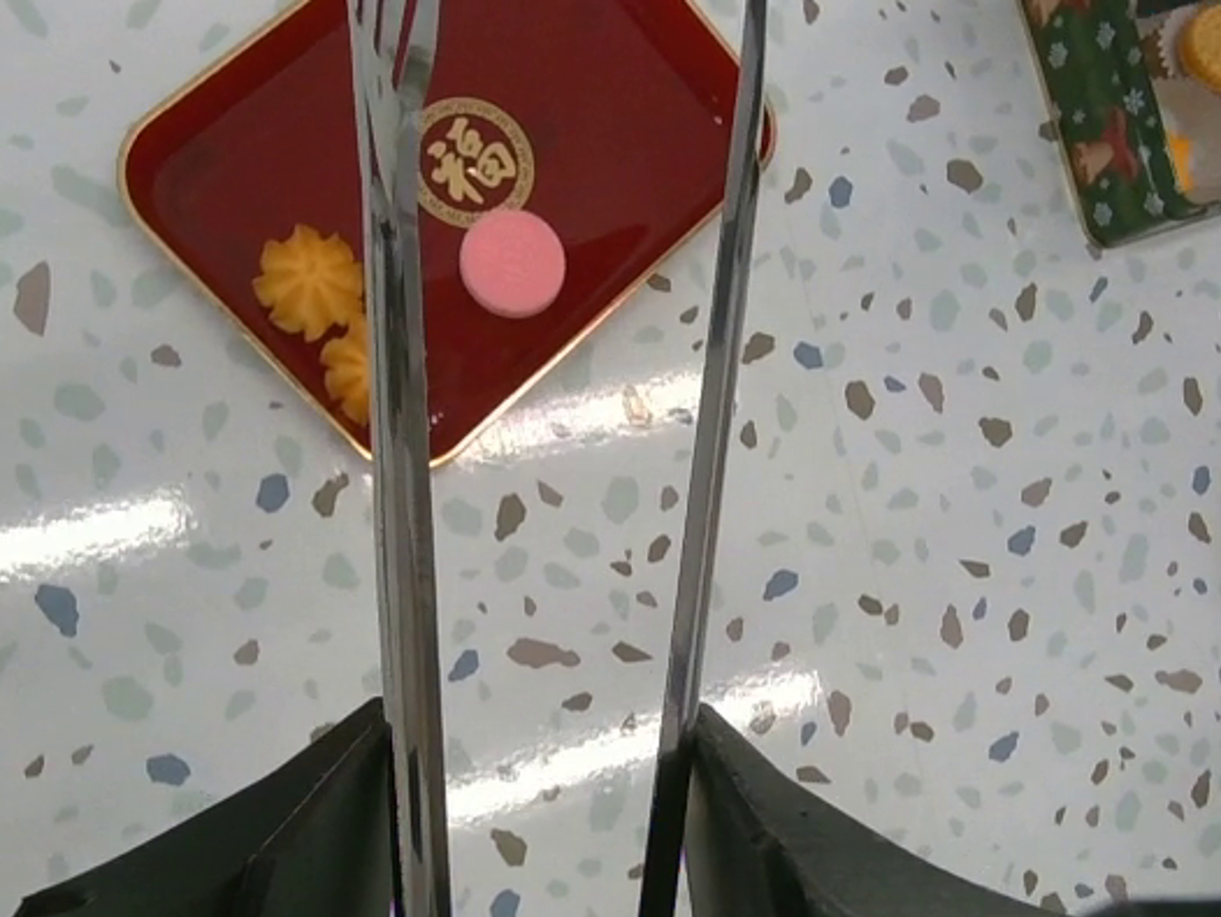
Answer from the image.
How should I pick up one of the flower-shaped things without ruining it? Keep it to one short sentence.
Grip it lightly by its sides, since its ridged edges look like they could crumble.
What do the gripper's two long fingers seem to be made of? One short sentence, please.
They look like they are made of shiny, silvery metal.
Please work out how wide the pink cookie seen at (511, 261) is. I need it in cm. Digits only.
4.4
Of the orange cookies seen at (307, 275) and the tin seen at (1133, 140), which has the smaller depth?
orange cookies
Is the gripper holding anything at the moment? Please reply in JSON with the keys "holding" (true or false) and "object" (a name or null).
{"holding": false, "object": null}
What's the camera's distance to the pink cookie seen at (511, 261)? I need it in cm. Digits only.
37.6
